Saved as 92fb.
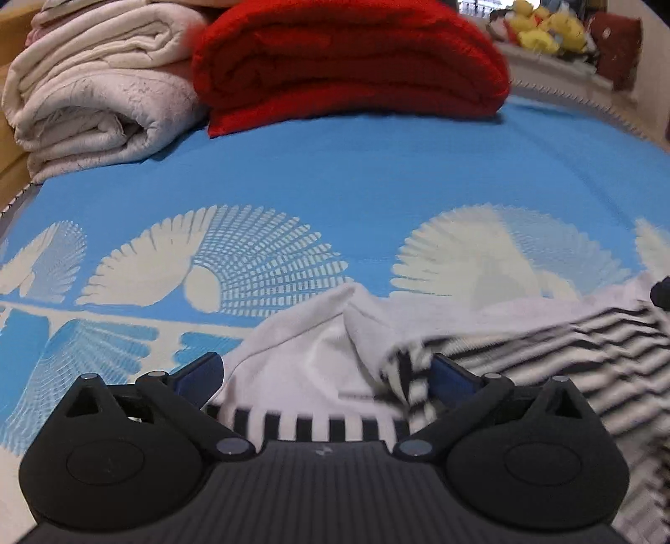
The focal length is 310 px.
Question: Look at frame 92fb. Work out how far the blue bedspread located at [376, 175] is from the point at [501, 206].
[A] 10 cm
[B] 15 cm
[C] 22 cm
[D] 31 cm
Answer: B

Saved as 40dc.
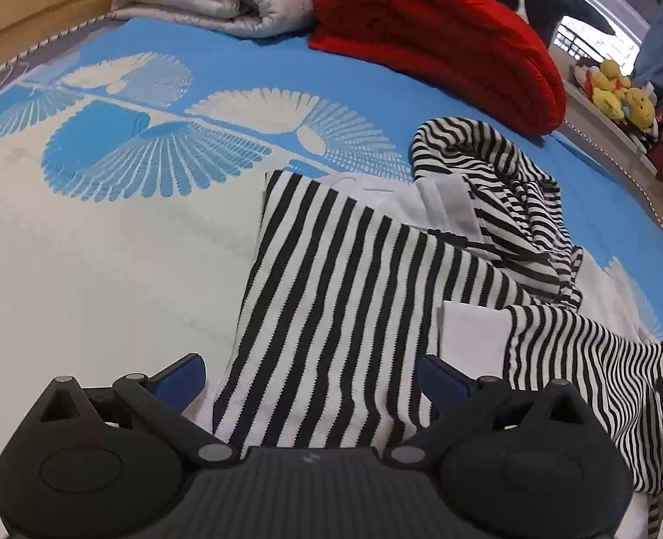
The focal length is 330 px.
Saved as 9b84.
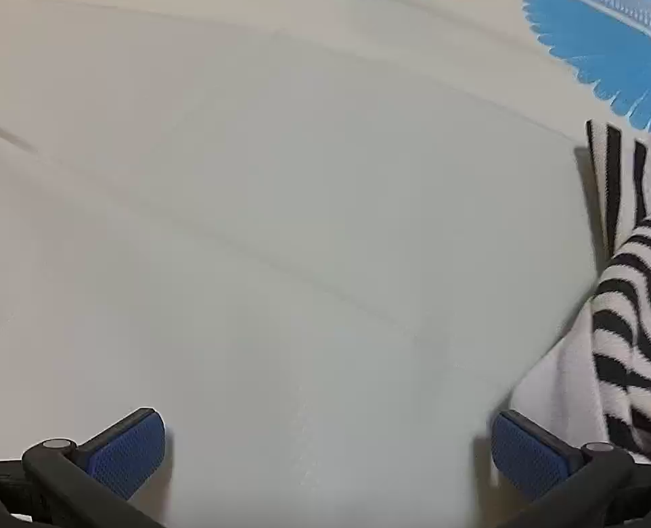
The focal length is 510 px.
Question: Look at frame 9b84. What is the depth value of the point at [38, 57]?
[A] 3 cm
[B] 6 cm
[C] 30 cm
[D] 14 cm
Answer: C

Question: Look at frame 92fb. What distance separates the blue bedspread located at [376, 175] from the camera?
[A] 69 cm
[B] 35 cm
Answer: B

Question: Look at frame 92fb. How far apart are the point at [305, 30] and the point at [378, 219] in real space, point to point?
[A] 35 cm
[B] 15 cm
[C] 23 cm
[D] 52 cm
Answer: A

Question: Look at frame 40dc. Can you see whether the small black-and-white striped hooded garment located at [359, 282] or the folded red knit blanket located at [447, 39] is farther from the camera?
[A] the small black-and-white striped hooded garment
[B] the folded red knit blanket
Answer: B

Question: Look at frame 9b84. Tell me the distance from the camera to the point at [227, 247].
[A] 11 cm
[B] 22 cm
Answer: B

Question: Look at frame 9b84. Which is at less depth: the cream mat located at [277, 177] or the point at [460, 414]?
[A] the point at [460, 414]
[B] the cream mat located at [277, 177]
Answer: A

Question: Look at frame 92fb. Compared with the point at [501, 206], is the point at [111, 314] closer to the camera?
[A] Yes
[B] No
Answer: A

